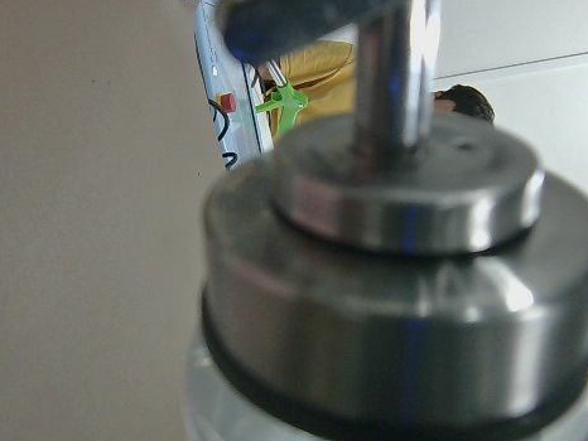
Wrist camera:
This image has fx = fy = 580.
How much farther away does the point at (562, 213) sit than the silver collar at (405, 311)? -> 6.4 cm
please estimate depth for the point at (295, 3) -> 15.6 cm
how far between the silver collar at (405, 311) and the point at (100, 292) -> 23.6 cm
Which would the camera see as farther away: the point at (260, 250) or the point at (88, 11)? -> the point at (88, 11)
